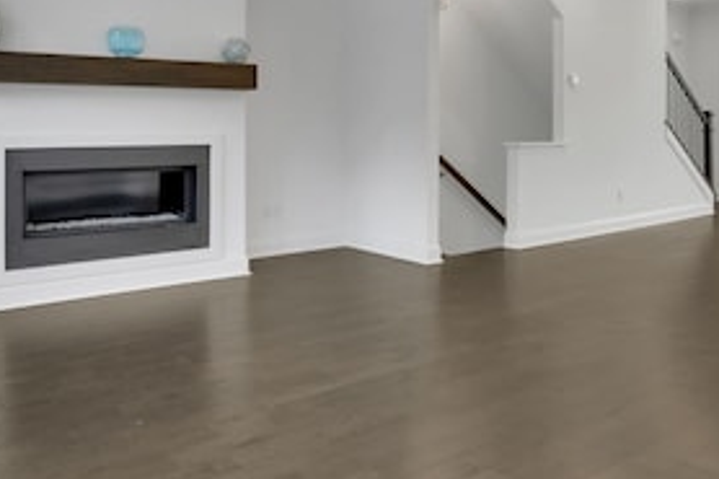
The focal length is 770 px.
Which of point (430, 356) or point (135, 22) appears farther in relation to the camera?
point (135, 22)

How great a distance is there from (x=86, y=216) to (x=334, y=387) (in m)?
2.59

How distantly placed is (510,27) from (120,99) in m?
4.48

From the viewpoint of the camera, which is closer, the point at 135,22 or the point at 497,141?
the point at 135,22

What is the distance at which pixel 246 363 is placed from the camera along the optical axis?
3869 mm

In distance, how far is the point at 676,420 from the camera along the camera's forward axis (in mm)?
3110

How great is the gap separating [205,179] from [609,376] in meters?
3.19

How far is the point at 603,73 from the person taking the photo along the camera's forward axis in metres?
7.79

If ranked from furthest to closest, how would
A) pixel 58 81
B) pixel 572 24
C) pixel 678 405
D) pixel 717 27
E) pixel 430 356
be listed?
pixel 717 27, pixel 572 24, pixel 58 81, pixel 430 356, pixel 678 405

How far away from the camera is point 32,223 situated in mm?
5095

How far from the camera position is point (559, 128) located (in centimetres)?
740

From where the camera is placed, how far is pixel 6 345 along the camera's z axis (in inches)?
166

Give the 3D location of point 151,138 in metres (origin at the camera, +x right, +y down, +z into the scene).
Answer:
(-1.42, -0.71, 5.34)

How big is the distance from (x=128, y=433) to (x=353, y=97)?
429 centimetres

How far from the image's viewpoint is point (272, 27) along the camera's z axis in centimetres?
640

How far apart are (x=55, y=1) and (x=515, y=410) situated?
3754 millimetres

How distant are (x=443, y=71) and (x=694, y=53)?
482 centimetres

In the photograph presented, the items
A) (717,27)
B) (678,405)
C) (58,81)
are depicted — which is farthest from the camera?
(717,27)

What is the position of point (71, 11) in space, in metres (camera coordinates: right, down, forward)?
(-1.85, -1.48, 4.92)

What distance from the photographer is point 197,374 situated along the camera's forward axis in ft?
12.3

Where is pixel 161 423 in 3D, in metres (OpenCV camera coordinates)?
(-0.76, 0.69, 3.19)

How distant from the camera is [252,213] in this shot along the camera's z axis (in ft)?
21.5
